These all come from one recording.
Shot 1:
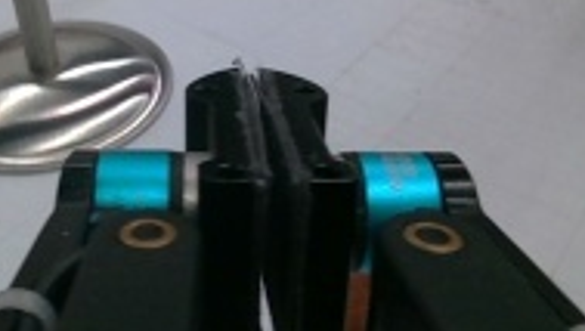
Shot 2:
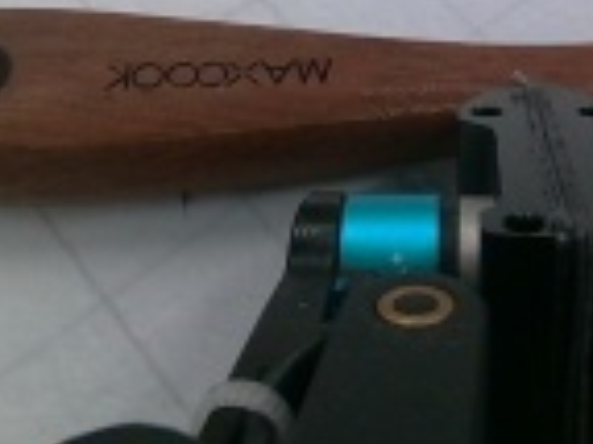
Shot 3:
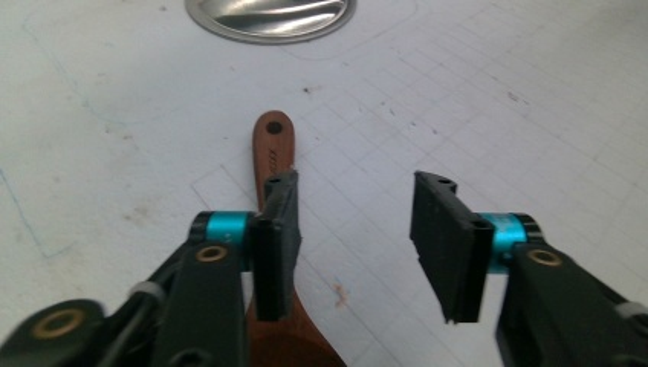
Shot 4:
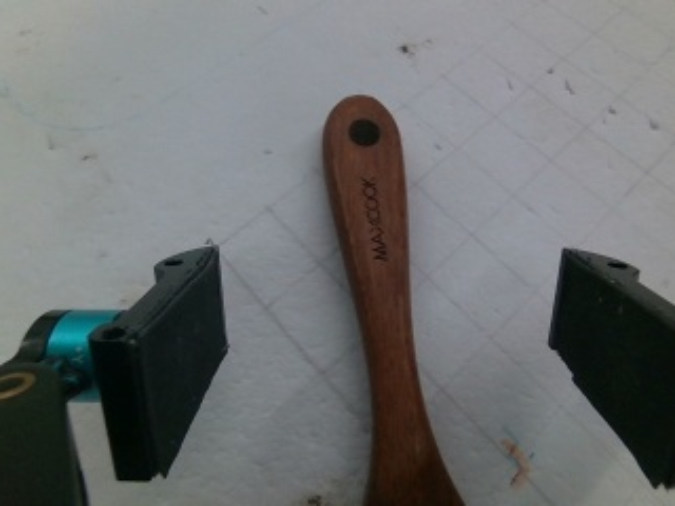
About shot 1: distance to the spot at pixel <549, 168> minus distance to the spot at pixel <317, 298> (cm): 27.5
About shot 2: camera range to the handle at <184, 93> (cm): 10.9
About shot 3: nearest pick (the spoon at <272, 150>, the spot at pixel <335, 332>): spot at pixel <335, 332>
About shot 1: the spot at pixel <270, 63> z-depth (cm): 41.0
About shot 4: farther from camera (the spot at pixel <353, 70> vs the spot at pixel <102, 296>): spot at pixel <353, 70>
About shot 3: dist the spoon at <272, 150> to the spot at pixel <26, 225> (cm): 12.5
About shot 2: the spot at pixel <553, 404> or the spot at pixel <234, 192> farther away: spot at pixel <234, 192>
